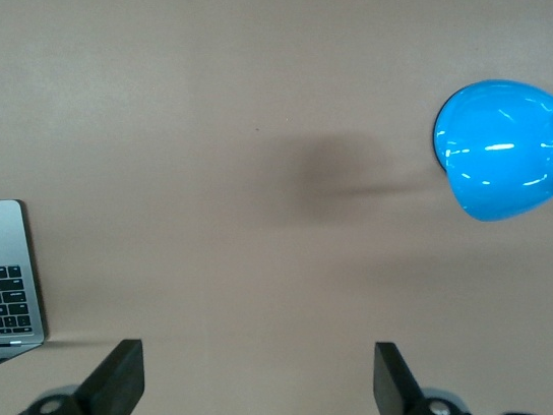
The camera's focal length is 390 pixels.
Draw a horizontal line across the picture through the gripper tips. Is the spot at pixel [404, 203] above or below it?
above
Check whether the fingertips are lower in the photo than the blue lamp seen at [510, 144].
yes
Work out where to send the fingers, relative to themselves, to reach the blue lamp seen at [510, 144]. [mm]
right: 179; up: 91; forward: 138
